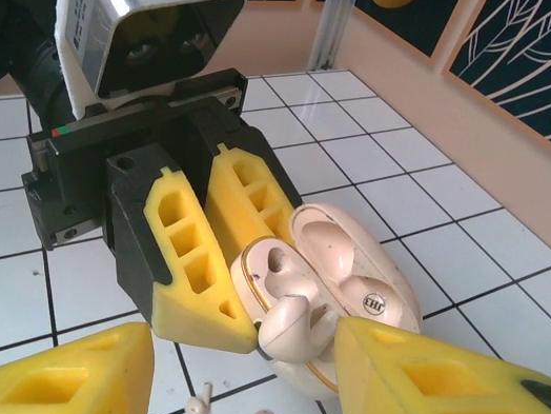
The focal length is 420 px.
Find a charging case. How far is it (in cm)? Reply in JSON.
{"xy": [302, 282], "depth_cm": 13.1}
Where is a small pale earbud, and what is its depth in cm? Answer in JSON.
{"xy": [197, 407], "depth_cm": 33.7}
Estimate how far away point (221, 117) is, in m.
0.16
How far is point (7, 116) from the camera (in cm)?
58.2
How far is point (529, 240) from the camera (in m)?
0.54
